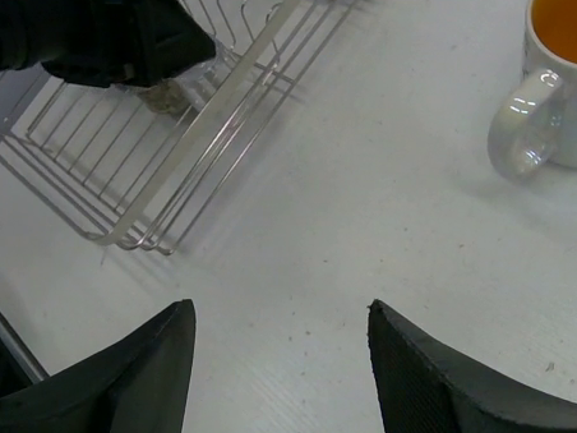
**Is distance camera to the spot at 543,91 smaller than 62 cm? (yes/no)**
Yes.

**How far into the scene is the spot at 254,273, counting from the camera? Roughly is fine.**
About 43 cm.

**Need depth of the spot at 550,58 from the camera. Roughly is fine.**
About 28 cm.

